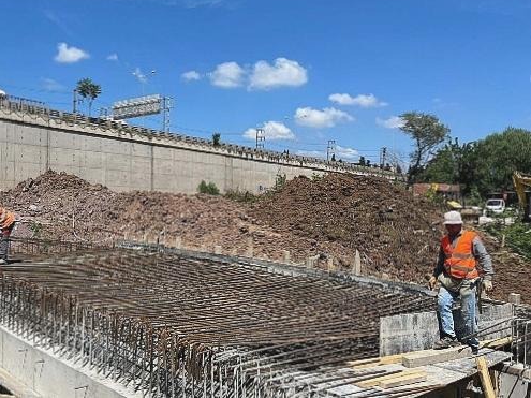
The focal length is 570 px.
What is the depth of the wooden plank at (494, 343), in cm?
683.4
